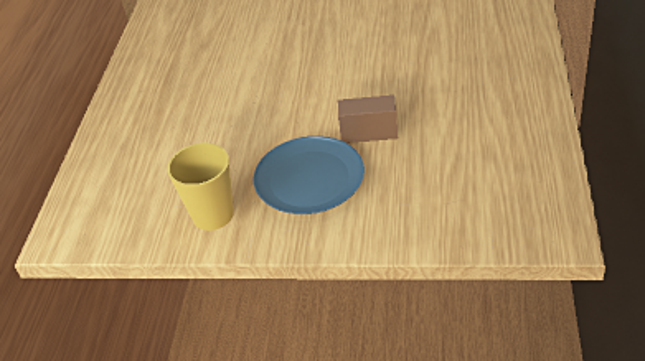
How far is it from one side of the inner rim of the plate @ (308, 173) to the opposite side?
6 inches
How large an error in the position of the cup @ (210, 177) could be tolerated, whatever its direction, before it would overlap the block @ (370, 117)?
7 inches
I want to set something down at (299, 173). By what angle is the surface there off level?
0°
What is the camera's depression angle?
44°
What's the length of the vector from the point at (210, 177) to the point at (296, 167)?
5 inches
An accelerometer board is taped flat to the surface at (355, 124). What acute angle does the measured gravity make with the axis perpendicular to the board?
90°
